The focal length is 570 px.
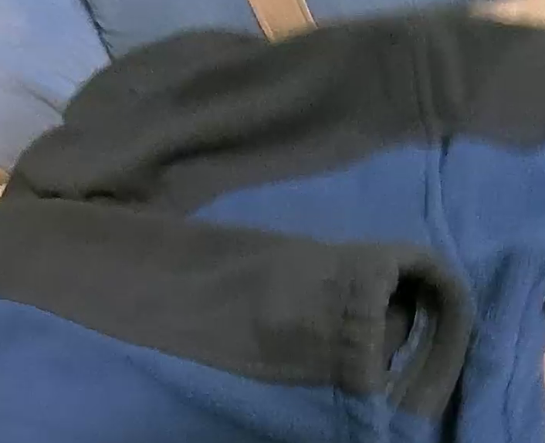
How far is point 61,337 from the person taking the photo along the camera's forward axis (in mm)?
335

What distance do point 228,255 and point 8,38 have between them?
15.11 inches

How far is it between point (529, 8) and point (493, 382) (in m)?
0.306

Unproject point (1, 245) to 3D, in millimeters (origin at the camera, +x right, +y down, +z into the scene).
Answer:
(-222, 10, 435)

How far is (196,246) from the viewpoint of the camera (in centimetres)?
31.9

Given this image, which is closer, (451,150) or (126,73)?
(451,150)

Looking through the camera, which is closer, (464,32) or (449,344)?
(449,344)

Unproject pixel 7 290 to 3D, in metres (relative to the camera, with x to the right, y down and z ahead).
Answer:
(-0.195, 0.042, 0.389)

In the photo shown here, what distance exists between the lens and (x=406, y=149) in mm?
312

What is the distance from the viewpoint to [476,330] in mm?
195

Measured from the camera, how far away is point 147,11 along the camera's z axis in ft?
1.572

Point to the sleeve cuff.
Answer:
[395, 318]

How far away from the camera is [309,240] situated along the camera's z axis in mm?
271

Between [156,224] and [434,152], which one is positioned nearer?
[434,152]

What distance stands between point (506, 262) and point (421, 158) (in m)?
0.112

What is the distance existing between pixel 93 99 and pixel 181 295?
9.90 inches

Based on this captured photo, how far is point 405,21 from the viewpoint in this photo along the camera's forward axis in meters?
0.329

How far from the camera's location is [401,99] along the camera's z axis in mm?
327
